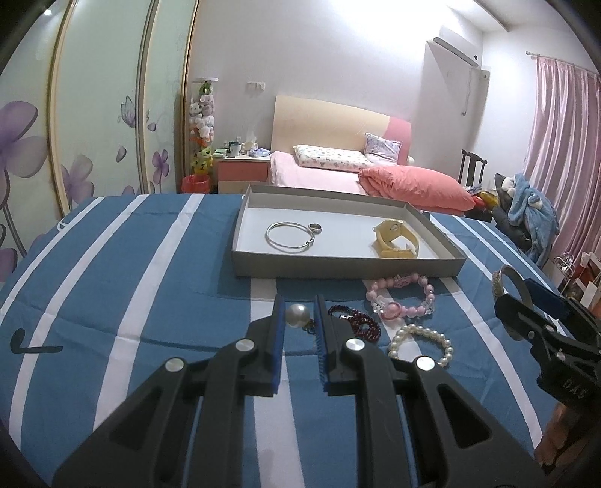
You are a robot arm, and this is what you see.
By what amount is the nightstand near (x=242, y=170) deeper than the pearl earring near (x=298, y=315), in m? Use a full sentence. -> Seen from the camera, the nightstand near (x=242, y=170) lies further off than the pearl earring near (x=298, y=315) by about 1.77 m.
By what amount is the spot at (x=169, y=86) deeper than the grey tray near (x=338, y=267), in m? Use a full sentence. -> Seen from the camera, the spot at (x=169, y=86) lies further off than the grey tray near (x=338, y=267) by about 1.05 m.
By what amount is the spot at (x=397, y=148) deeper than the yellow watch near (x=395, y=240), in m? Use a full sentence. -> Seen from the camera, the spot at (x=397, y=148) lies further off than the yellow watch near (x=395, y=240) by about 1.78 m.
By what amount is the spot at (x=450, y=157) deeper than the spot at (x=285, y=145), in m? Use a full sentence. -> Seen from the camera, the spot at (x=450, y=157) lies further off than the spot at (x=285, y=145) by about 0.35 m.
camera to the pink bed near (x=338, y=175) distance pls
I need it in m. Use a full sentence. -> Measured from the camera, the pink bed near (x=338, y=175) is 1.73 m away.
Check which of the spot at (x=215, y=175) and the spot at (x=274, y=177) is farther from the camera. Use a full sentence. -> Seen from the camera, of the spot at (x=215, y=175) and the spot at (x=274, y=177) the further one is the spot at (x=215, y=175).
